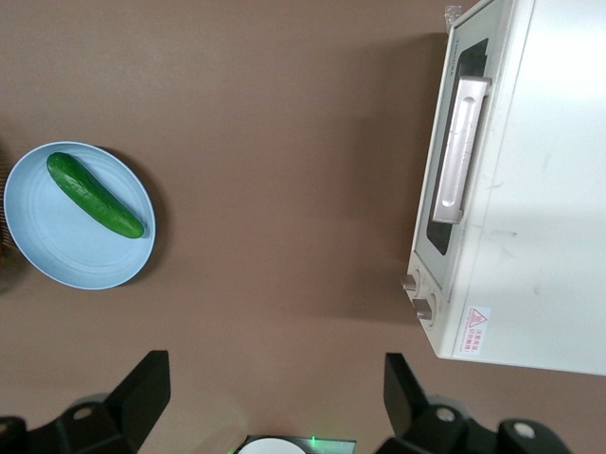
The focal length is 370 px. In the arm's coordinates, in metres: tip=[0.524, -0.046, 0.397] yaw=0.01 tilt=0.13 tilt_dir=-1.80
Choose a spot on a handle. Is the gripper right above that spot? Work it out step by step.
Handle: pixel (472, 89)
Going straight down, the gripper lands at: (310, 194)
Gap right in the image ~ 0.150 m
Gap up in the image ~ 0.124 m
Image right, in the arm's axes = (cos(yaw), sin(yaw)) = (cos(0.01), sin(0.01)) = (1.000, 0.010)
Image up, in the arm's axes = (-sin(yaw), cos(yaw)) = (-0.010, 1.000)
Move = gap right * image right + gap up * image up = 0.150 * (1.000, 0.010) + 0.124 * (-0.010, 1.000) = (0.149, 0.126) m
Target = tip + move = (0.524, -0.046) + (0.149, 0.126) = (0.673, 0.080) m
Distance to move = sqrt(0.149**2 + 0.126**2) = 0.195 m
Lined up (within 0.02 m)? 0.195 >= 0.02, so no
